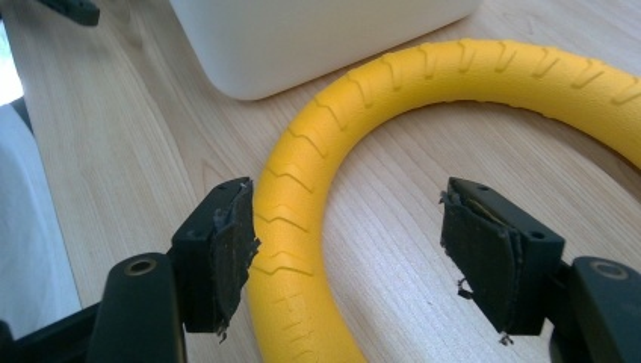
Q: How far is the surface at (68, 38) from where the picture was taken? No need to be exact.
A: 12 inches.
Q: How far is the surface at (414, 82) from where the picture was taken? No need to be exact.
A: 8 inches.
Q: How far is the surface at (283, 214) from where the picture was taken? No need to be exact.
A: 7 inches.
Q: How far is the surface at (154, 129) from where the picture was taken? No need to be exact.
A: 10 inches.
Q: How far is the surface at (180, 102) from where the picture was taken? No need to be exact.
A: 10 inches.
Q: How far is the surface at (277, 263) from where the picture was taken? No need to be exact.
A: 6 inches.
